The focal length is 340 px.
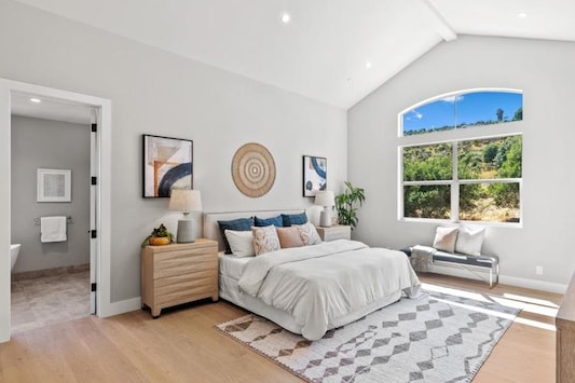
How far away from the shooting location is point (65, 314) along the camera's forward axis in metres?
3.77

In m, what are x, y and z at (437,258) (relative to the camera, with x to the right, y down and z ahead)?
(2.22, 0.99, 4.81)

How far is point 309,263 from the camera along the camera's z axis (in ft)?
11.4

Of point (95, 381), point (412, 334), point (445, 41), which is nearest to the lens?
point (95, 381)

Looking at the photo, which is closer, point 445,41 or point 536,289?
point 536,289

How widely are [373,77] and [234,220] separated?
348 cm

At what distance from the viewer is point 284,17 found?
411 centimetres

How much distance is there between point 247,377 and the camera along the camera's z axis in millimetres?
2437

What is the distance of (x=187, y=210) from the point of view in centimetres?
389

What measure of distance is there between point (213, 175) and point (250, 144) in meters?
0.79

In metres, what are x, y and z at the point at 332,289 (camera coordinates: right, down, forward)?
(0.42, 0.91, 3.05)

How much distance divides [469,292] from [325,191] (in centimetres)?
268

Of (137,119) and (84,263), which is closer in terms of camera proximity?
(137,119)

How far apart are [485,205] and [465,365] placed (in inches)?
126

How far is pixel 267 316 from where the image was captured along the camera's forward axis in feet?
11.2

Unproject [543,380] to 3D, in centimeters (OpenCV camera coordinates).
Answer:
(183, 135, 226)

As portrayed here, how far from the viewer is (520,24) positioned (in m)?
3.94

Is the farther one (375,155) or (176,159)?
(375,155)

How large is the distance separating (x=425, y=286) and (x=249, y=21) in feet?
13.6

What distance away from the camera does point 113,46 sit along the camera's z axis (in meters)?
3.75

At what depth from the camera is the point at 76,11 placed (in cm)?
343

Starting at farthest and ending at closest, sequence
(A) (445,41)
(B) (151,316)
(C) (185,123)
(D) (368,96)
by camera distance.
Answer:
(D) (368,96), (A) (445,41), (C) (185,123), (B) (151,316)

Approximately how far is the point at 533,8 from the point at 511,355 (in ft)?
11.4
